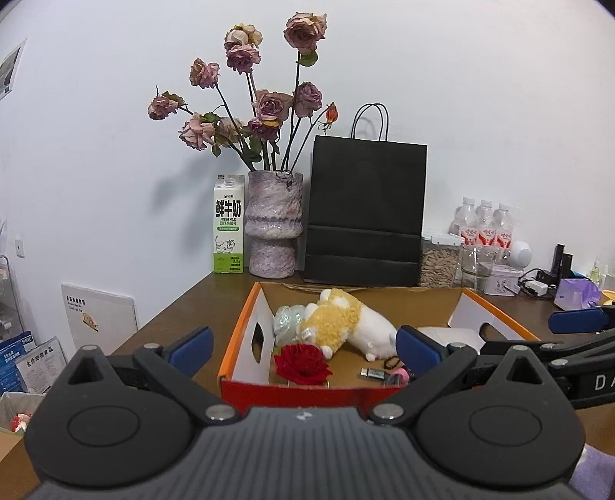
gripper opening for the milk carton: 71 millimeters
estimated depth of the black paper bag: 602 millimeters
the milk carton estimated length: 234 millimeters
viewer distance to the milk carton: 643 millimeters
